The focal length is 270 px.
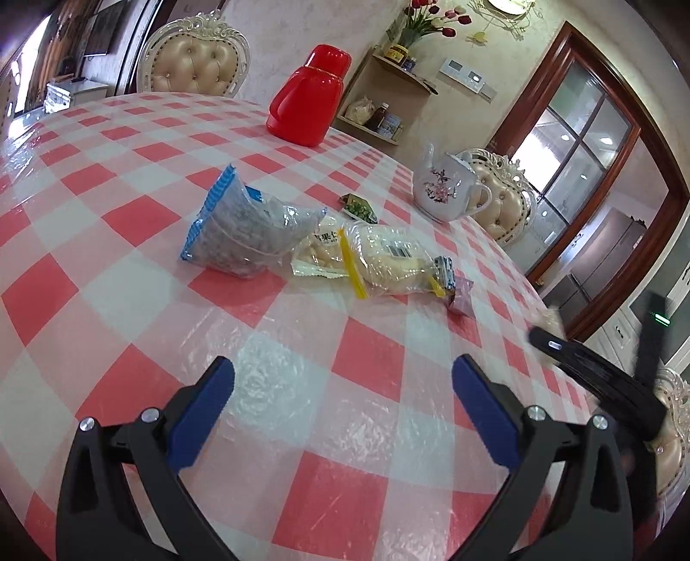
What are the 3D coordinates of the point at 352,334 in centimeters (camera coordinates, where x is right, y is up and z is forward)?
(0.7, -3.9, 20.1)

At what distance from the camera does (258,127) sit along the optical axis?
496 mm

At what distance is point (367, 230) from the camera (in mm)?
246

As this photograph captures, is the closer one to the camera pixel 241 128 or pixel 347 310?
pixel 347 310

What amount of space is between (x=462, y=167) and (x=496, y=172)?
0.928 m

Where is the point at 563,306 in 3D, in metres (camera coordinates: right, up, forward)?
(2.236, -0.226, 2.016)

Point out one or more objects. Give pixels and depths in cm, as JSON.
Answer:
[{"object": "small green packet", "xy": [358, 209], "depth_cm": 34.5}, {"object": "cream packet", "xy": [317, 259], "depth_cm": 22.3}, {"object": "red thermos jug", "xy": [308, 102], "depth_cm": 44.7}, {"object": "white flowered teapot", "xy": [446, 186], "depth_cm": 49.3}, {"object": "wooden shelf", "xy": [388, 99], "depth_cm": 112.7}]

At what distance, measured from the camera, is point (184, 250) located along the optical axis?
6.54 inches

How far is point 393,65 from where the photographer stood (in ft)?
2.943

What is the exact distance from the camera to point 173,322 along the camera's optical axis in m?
0.134

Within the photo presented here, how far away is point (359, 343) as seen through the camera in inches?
7.77

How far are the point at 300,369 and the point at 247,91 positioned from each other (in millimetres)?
1482

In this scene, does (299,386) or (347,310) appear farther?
(347,310)

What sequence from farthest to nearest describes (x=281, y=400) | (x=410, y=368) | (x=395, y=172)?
(x=395, y=172) → (x=410, y=368) → (x=281, y=400)

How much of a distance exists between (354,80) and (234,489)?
53.24 inches

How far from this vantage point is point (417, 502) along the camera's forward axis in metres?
0.118

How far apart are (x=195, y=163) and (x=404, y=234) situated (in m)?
0.269

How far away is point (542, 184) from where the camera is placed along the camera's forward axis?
4.050 feet
